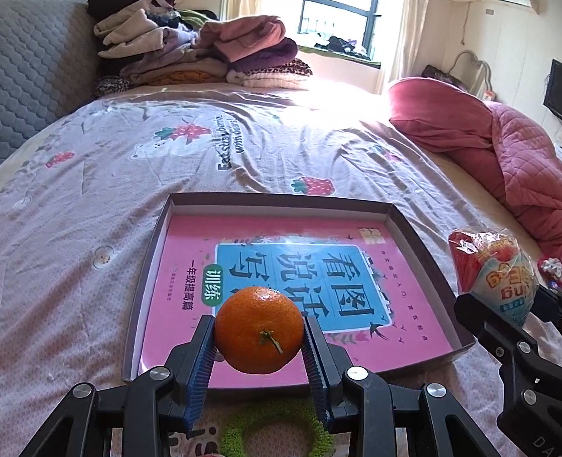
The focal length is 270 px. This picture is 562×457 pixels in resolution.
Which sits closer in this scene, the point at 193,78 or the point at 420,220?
the point at 420,220

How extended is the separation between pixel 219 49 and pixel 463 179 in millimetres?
1009

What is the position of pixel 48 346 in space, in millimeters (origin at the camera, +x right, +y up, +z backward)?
(-202, -98, -149)

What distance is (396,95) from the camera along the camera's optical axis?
76.1 centimetres

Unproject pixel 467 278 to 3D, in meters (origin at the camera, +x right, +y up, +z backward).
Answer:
(0.103, -0.024, -0.119)

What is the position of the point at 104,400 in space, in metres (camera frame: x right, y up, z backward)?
(-0.054, -0.052, -0.056)

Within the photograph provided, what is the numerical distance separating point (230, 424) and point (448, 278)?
309mm

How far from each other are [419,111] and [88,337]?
936 mm

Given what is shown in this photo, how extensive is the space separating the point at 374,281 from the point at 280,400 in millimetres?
169

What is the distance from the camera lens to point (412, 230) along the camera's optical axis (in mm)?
314

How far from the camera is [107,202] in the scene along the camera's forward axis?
0.997ft

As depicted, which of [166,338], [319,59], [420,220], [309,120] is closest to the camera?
[166,338]

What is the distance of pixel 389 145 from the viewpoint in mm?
624

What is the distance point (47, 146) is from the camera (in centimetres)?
40.9

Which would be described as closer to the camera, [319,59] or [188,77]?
[188,77]

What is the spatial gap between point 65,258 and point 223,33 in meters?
1.08

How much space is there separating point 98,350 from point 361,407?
0.679 feet

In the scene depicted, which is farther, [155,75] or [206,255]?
[155,75]

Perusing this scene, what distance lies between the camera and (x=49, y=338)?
0.15m

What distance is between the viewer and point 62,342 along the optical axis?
157 millimetres

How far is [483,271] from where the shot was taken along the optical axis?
11.1 centimetres

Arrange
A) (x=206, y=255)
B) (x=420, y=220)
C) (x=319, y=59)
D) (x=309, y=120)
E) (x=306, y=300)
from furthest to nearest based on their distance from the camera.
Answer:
1. (x=319, y=59)
2. (x=309, y=120)
3. (x=420, y=220)
4. (x=206, y=255)
5. (x=306, y=300)

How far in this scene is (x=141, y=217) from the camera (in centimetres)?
29.0
